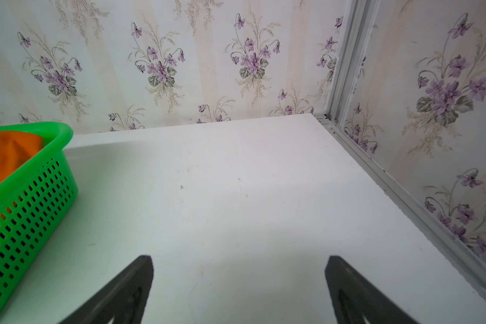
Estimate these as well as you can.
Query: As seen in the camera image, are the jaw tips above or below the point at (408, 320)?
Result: above
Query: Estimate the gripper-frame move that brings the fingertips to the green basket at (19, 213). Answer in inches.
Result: 8.9 to the left / 1.7 down / 3.2 forward
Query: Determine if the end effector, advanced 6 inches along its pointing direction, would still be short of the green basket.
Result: no
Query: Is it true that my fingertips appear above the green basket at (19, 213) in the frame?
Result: no
